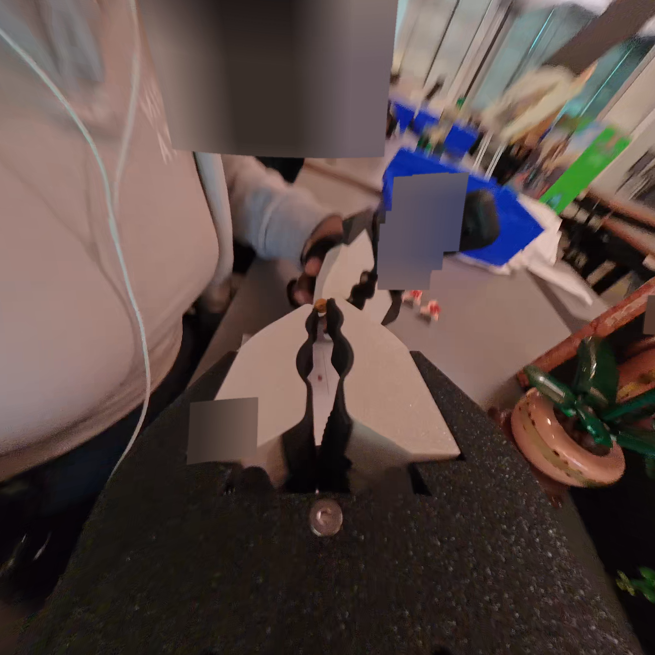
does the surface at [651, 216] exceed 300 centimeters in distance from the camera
nope
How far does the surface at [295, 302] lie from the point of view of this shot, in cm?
Maybe 28 centimeters.
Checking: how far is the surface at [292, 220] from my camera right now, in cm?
Maybe 30 centimeters.
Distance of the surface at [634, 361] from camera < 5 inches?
nope
